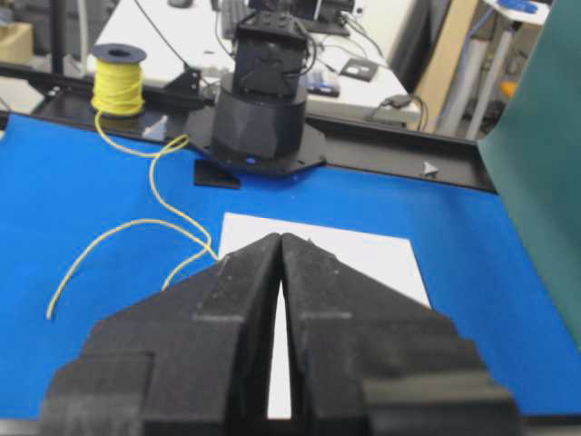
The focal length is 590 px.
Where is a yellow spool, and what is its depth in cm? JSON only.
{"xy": [119, 76], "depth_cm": 83.8}
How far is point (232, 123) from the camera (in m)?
0.746
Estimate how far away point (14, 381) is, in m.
0.443
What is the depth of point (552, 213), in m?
0.631
